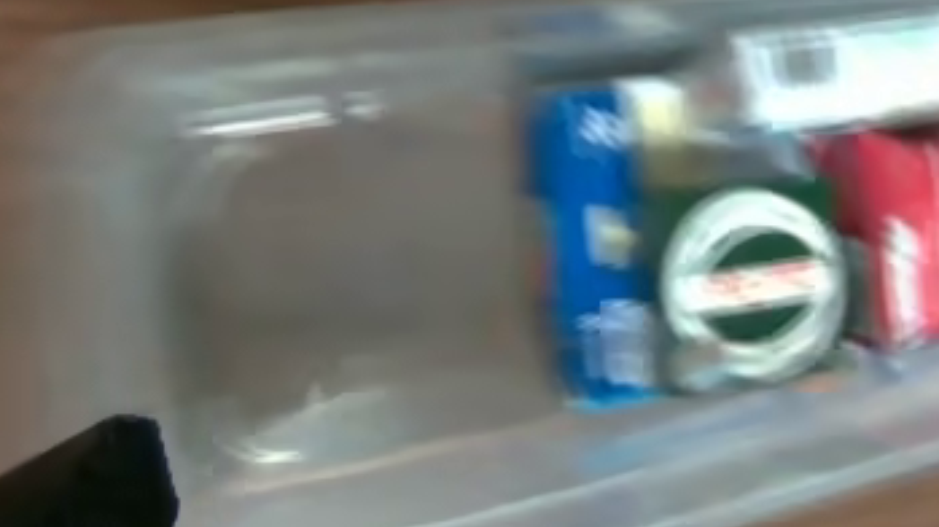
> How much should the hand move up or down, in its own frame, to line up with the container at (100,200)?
5.9 cm down.
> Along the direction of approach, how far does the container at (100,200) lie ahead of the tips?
About 15.9 cm.
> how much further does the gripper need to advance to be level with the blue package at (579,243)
About 16.3 cm.
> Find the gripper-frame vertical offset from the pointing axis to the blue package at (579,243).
7.6 cm down.
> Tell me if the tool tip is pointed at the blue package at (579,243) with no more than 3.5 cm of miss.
No.
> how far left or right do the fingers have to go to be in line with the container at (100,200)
14.1 cm to the left.
